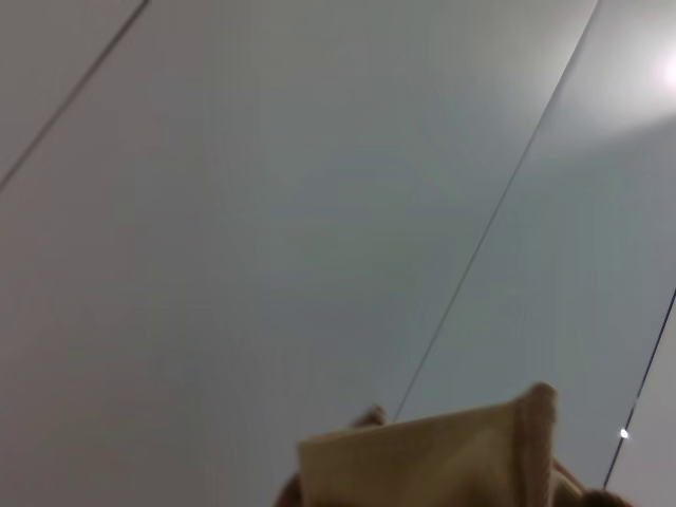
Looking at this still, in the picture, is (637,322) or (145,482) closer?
(145,482)

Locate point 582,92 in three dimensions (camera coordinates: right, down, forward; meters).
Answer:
(0.296, -0.193, 0.765)

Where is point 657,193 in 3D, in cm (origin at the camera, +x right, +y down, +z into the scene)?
(43.6, -8.4, 86.9)

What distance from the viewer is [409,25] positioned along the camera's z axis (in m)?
0.60

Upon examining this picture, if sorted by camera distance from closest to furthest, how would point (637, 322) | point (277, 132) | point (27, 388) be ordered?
point (27, 388) < point (277, 132) < point (637, 322)

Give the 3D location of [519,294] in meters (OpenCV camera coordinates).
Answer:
(0.206, 0.042, 0.708)

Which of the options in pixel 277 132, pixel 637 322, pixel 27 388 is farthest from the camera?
pixel 637 322

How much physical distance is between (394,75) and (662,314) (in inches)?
21.88

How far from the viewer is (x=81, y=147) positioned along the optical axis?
0.45 m

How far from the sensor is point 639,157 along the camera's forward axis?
84.0 cm

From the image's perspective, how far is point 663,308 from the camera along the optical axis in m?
0.90

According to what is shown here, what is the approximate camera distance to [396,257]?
0.60 metres

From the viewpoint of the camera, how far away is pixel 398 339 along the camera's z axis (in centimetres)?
60.9

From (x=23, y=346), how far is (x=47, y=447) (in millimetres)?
70

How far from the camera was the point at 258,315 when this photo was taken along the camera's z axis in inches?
20.53

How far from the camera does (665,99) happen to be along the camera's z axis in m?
0.88

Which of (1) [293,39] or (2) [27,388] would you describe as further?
(1) [293,39]

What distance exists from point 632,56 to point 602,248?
25.0cm

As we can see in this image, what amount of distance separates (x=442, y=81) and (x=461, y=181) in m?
0.10

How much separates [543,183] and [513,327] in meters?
0.17

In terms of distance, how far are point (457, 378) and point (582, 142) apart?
32.8 centimetres

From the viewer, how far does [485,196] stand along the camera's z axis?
0.67 meters

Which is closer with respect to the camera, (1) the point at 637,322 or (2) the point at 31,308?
(2) the point at 31,308
